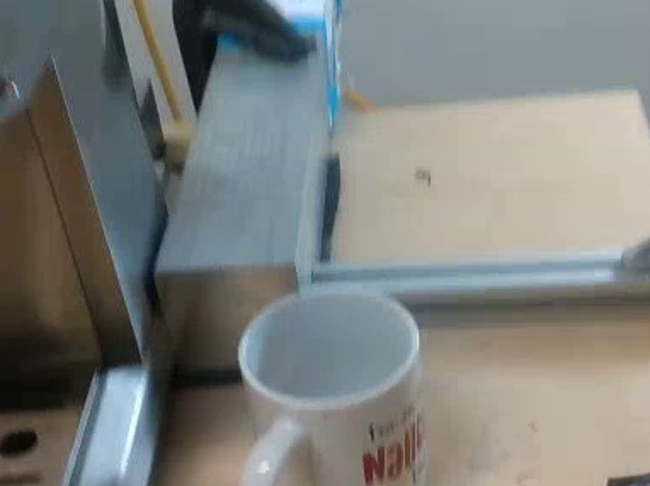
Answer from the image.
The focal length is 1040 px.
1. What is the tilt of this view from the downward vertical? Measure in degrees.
56 degrees
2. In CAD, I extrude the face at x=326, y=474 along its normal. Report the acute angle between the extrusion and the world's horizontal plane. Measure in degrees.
3 degrees
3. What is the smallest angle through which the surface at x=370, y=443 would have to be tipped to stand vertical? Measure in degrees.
1 degree
